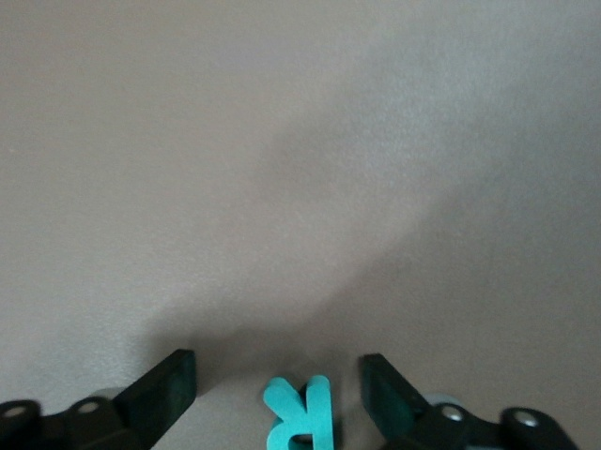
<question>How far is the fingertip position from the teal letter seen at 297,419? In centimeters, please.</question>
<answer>Something like 3.1 cm.</answer>
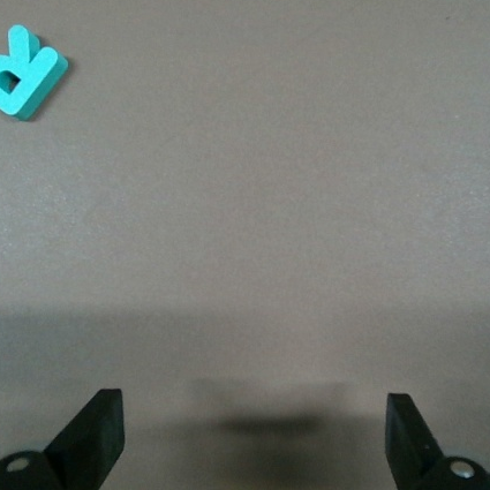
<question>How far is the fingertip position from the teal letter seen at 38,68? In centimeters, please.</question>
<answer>Something like 16.7 cm.</answer>
